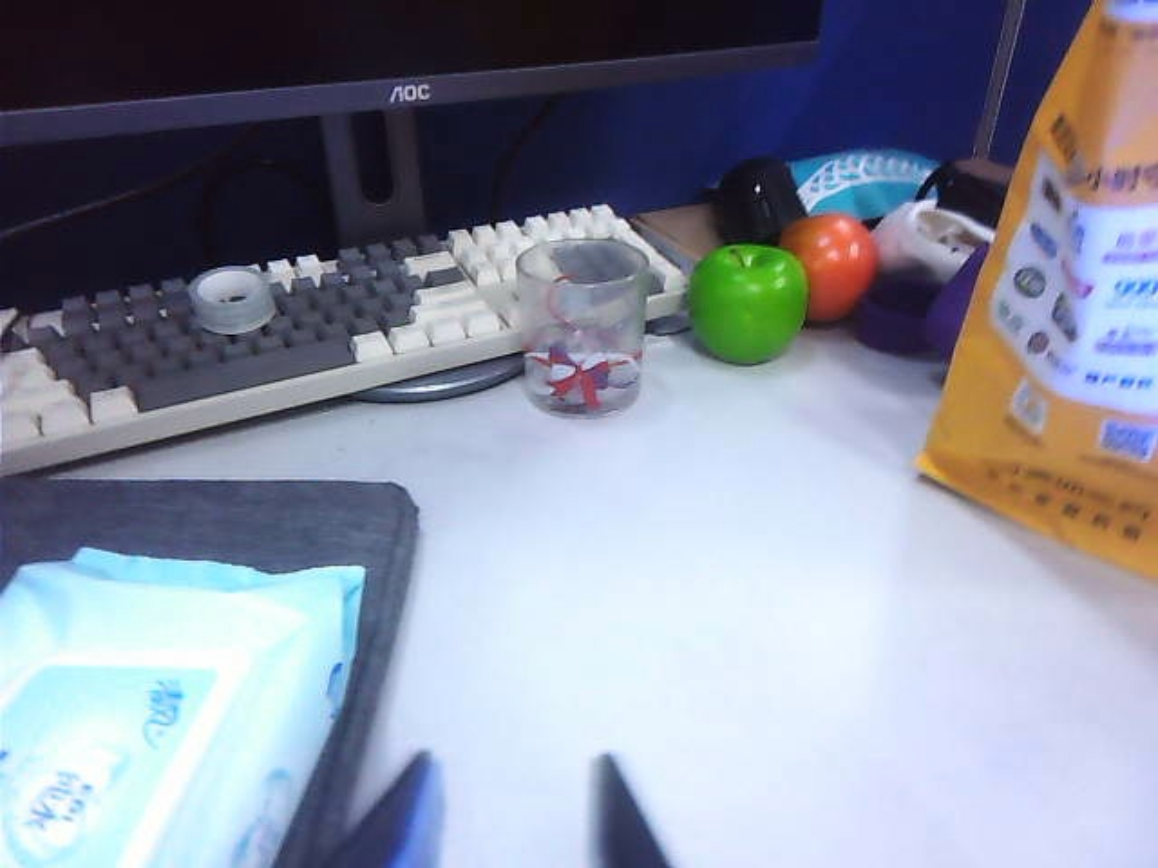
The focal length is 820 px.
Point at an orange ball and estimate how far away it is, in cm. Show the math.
Pixel: (833, 263)
Edge pixels: (819, 215), (852, 309)
Size in the image = √((852 - 819)² + (309 - 215)²) = 100 px
Physical size ≈ 7.1 cm
Depth = focal length × physical size / size in the image = 820 × 7.1 / 100 = 58.2 cm
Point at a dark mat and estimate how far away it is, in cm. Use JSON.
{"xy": [219, 527], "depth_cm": 37.9}
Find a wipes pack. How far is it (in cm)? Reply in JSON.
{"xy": [147, 707], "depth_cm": 24.1}
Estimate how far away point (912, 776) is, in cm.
29.6
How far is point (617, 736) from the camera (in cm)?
31.1
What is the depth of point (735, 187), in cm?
67.0
